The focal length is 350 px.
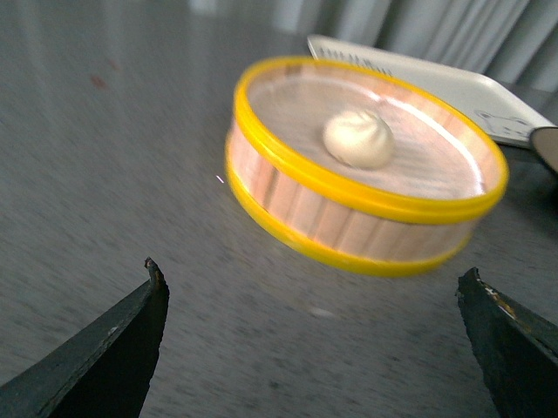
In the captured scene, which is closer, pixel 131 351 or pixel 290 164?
pixel 131 351

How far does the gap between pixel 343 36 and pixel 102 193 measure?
0.581 meters

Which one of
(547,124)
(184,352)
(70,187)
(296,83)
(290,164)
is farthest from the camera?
(547,124)

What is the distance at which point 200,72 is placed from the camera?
41.9cm

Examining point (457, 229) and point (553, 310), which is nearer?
point (457, 229)

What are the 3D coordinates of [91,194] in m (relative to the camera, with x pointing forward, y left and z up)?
(0.232, 0.125, 0.013)

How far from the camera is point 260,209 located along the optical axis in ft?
0.778

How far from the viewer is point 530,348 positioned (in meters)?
0.074

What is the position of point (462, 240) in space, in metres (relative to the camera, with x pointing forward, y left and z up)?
(0.243, -0.129, -0.019)

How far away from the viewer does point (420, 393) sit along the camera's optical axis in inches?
7.09

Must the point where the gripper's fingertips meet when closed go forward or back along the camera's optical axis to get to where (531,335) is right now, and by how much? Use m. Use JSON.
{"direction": "back", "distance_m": 0.028}

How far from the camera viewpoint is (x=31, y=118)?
27.9cm

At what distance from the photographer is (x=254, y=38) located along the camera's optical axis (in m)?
0.575

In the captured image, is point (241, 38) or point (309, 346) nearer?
point (309, 346)

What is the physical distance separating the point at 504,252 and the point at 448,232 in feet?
0.351

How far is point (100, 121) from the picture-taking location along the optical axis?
11.69 inches

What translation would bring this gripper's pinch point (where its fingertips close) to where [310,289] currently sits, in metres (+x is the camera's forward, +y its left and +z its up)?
(0.113, -0.011, -0.025)

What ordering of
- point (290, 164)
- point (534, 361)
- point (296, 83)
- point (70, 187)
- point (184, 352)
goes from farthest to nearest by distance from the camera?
1. point (296, 83)
2. point (70, 187)
3. point (290, 164)
4. point (184, 352)
5. point (534, 361)

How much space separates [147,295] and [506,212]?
1.164 feet

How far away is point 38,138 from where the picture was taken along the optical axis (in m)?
0.263

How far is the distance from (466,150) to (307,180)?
197 millimetres

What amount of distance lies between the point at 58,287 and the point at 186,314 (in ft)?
0.221

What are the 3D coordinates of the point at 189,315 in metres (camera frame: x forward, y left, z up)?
(0.184, 0.047, -0.054)

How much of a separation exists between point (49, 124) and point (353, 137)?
0.244 metres

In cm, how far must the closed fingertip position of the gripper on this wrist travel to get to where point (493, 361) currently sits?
5.0

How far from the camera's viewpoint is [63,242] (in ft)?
0.656

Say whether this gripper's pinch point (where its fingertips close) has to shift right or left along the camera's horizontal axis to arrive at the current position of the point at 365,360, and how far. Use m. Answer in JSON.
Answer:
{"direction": "right", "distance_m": 0.038}
